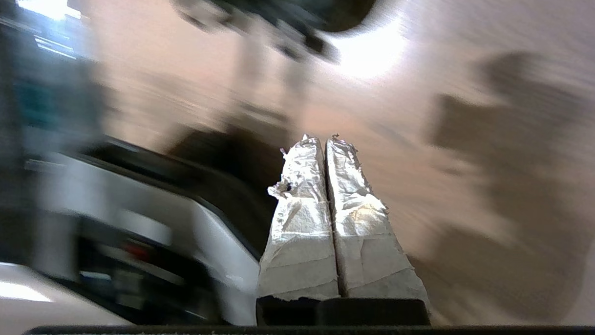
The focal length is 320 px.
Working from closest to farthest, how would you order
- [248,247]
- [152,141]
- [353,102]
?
[248,247] → [353,102] → [152,141]

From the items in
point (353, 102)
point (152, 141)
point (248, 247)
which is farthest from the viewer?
point (152, 141)

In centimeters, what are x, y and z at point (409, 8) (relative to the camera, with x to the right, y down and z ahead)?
(16.1, -23.0, 45.4)

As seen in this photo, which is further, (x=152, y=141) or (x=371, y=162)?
(x=152, y=141)

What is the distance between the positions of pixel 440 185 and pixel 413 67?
0.196 meters

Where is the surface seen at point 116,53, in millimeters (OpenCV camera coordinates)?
(-388, -245, 672)

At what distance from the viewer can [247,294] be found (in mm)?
410

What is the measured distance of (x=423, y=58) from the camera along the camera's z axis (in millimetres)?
469

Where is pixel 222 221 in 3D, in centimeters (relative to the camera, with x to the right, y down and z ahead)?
(-9.0, 6.5, 37.9)

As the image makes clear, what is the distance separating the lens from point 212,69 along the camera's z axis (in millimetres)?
601

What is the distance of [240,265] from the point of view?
1.297 feet

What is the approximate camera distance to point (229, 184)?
431 mm

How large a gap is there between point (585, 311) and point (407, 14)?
0.551 m

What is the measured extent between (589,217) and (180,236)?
582 millimetres

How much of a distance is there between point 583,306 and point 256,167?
1.972 ft

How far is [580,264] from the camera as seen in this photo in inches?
19.16

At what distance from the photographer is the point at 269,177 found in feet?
2.115

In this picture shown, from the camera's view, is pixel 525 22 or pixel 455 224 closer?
pixel 525 22

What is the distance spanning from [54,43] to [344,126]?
2.052 feet

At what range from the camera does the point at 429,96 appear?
0.482m

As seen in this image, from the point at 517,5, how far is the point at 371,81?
0.679 ft

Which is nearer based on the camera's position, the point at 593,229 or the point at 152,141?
the point at 593,229

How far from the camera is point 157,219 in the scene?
1.356 ft
